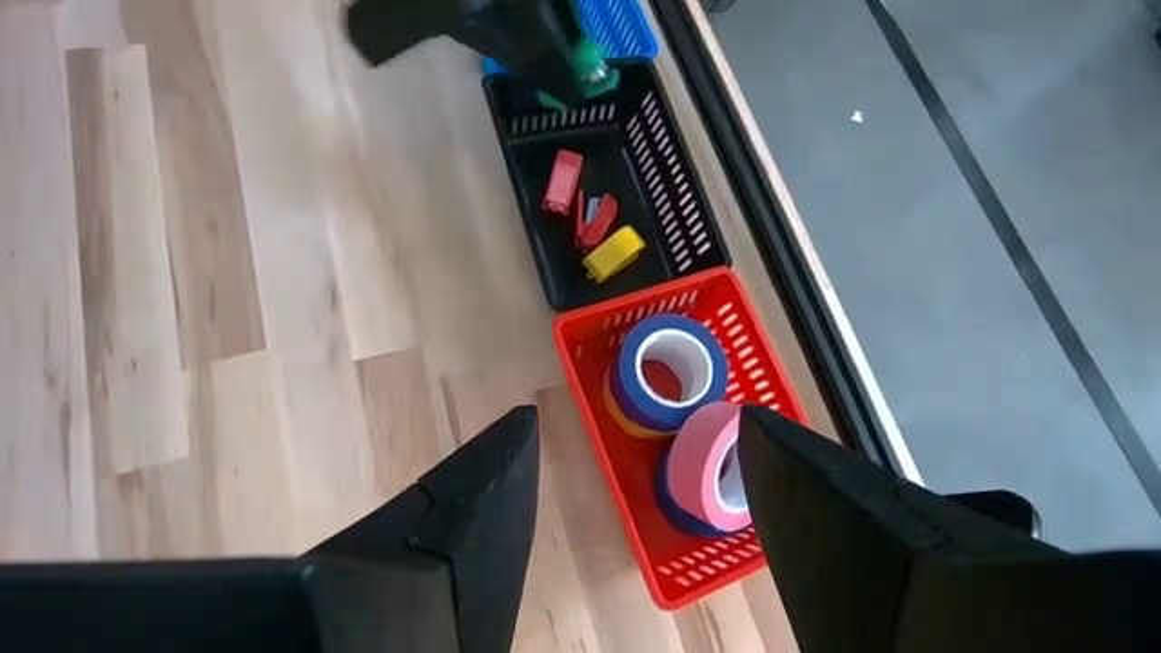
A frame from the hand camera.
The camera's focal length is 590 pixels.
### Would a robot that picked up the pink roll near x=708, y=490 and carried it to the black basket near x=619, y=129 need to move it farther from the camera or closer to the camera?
farther

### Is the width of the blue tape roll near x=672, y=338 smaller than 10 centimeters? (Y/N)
Y

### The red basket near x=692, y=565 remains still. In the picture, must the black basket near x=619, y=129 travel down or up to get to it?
down

